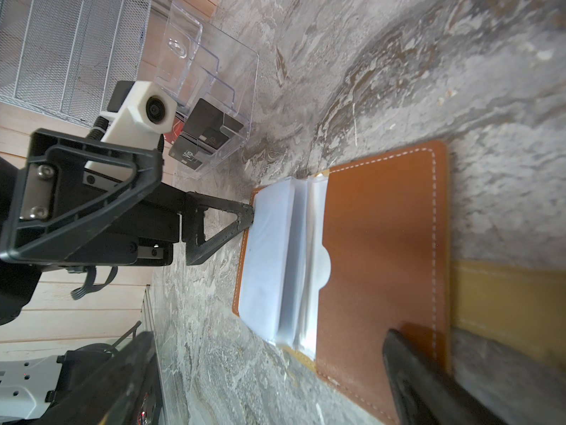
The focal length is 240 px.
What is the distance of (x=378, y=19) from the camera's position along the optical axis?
0.138 m

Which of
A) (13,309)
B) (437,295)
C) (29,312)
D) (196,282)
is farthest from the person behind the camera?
(29,312)

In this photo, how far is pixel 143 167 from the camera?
0.360 feet

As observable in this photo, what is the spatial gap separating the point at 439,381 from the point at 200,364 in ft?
0.853

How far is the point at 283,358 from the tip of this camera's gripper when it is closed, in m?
0.072

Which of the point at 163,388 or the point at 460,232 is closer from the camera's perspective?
the point at 460,232

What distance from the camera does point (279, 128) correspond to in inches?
8.19

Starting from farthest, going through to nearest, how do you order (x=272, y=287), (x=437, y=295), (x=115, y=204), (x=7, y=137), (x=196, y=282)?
(x=7, y=137), (x=196, y=282), (x=272, y=287), (x=115, y=204), (x=437, y=295)

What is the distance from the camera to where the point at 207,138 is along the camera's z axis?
0.313m

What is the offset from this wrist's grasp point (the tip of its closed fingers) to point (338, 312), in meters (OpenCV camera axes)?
(0.034, -0.003, 0.025)

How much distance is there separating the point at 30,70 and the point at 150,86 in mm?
497

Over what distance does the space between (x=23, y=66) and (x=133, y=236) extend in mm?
548

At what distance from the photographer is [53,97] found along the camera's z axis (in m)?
0.469

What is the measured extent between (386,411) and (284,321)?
0.198 ft

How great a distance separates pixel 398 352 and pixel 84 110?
0.696m

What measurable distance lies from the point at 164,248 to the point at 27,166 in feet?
0.376

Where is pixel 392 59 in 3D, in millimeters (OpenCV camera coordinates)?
(56, -74, 126)

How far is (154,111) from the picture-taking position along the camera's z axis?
7.68 inches

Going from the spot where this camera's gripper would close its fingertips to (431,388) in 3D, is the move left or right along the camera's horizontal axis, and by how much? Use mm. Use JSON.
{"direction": "right", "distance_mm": 51}

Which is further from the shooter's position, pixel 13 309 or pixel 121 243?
pixel 13 309

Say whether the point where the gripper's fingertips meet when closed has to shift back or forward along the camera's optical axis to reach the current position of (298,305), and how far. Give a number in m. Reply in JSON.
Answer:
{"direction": "forward", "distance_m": 0.044}

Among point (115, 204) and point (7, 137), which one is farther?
point (7, 137)

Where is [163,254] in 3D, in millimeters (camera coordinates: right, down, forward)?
(-110, 36, 212)

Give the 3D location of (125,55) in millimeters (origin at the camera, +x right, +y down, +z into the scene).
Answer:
(-358, -334, 513)

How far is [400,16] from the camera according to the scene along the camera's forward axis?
126mm

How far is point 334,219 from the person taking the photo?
0.428 ft

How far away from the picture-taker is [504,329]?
7.7 centimetres
